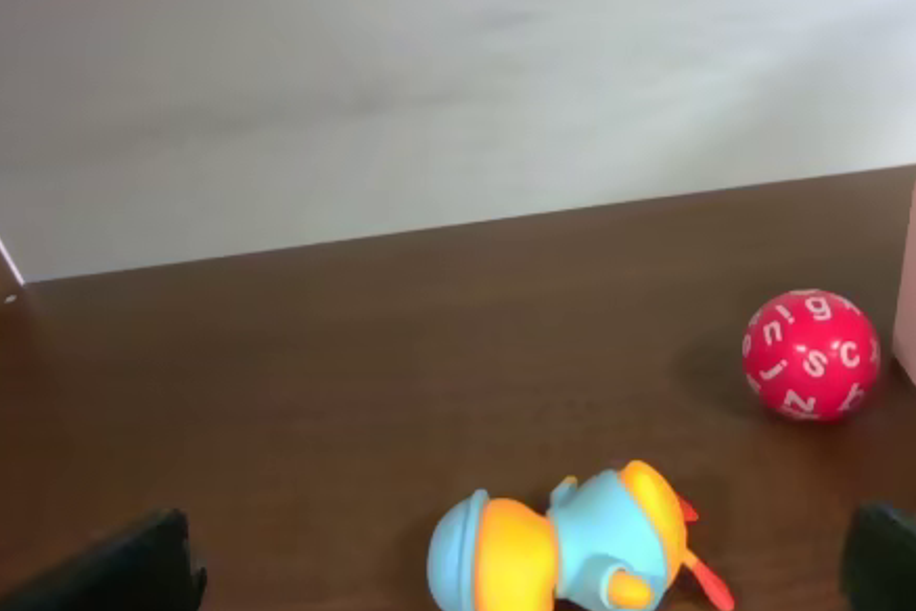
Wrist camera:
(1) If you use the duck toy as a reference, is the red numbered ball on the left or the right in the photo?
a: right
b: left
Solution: a
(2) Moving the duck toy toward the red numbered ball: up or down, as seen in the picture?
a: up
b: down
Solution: a
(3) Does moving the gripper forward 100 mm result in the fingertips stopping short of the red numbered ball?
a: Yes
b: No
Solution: a
